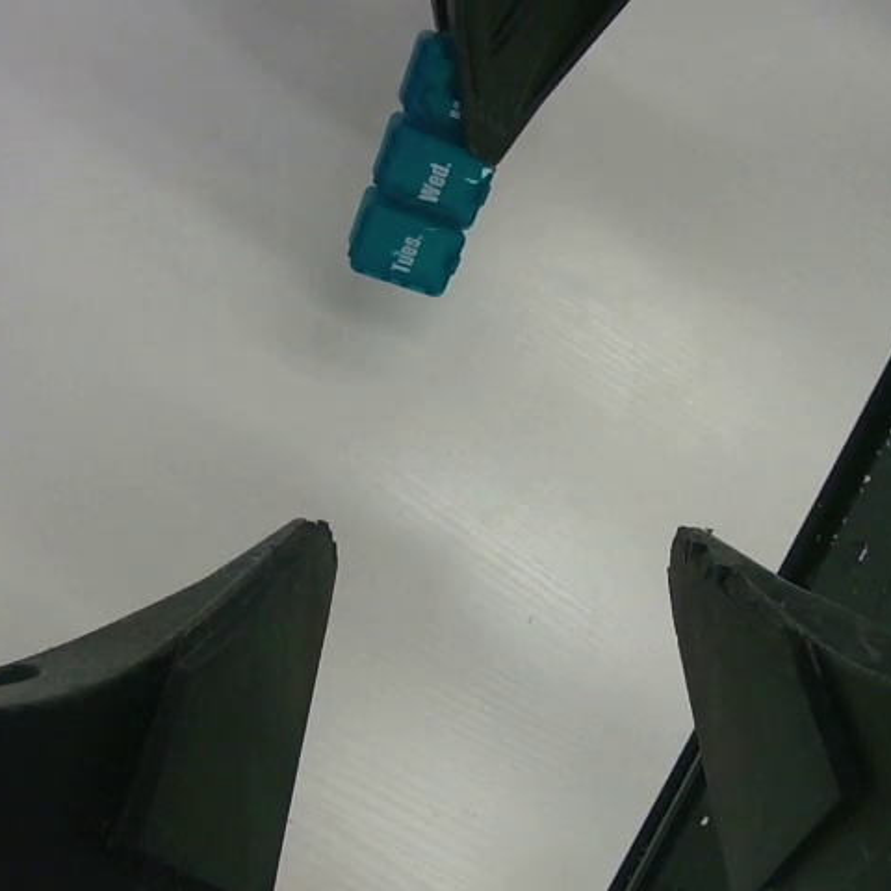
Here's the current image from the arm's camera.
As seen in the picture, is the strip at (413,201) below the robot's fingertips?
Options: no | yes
no
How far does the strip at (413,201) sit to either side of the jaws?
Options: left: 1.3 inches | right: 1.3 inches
left: 1.3 inches
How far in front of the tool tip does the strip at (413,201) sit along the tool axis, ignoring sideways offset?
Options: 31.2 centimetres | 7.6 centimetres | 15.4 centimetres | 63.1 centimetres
15.4 centimetres
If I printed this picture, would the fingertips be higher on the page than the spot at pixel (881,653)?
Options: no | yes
yes
